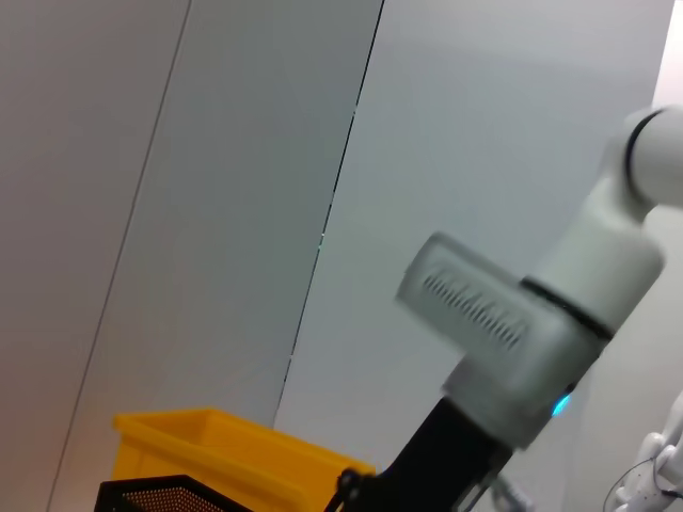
Depth estimate for the spot at (x=318, y=238), please. (Unit: m) Roughly is fine.
0.95 m.
Give me the depth of the spot at (x=677, y=92). (Unit: m) Roughly is fine.
2.33 m.
From where this photo was taken, how far away is the spot at (x=339, y=95) (m)? Roughly is fine.
0.93 m.
Roughly how far is the spot at (x=318, y=238) from the spot at (x=677, y=92) in the actual scene (m)? Roughly is fine.
1.93 m.
What's the camera's distance to the spot at (x=681, y=428) (m)? Roughly is fine.
1.99 m.
